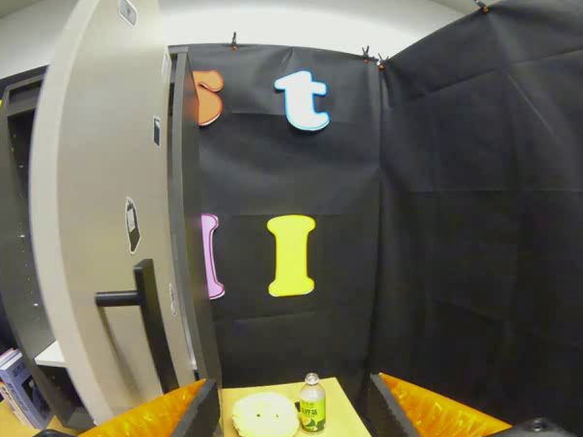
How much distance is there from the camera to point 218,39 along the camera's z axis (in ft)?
3.176

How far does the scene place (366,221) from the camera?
3.487 feet

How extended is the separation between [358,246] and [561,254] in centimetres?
67.2

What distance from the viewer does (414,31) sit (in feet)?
3.612

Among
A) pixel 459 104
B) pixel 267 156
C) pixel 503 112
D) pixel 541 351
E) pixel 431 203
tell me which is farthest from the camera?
pixel 267 156

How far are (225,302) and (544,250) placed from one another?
0.925m

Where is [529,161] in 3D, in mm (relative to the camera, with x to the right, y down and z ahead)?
(531, -166, 553)

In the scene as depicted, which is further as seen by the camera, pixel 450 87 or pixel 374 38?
pixel 374 38

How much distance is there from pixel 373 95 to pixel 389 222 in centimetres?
54.0

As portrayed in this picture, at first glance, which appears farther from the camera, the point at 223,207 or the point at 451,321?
the point at 223,207

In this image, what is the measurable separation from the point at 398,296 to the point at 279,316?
1.346 ft

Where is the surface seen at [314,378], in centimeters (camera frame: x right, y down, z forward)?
(5.1, 40.0, 60.7)

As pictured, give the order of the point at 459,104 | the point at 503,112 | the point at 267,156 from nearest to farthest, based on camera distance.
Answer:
the point at 503,112, the point at 459,104, the point at 267,156

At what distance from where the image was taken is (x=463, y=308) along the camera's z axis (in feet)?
2.404

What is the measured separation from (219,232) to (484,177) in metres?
0.783

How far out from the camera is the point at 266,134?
0.996 meters

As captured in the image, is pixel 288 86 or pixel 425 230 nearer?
pixel 425 230

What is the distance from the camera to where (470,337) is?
692 mm

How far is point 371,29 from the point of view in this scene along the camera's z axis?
1071 mm

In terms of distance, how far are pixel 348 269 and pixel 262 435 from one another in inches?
26.90

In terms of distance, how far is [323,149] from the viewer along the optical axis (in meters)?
1.031

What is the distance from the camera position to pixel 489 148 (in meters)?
0.660

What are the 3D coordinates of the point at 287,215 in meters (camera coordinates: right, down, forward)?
(-0.012, -0.013, 1.013)
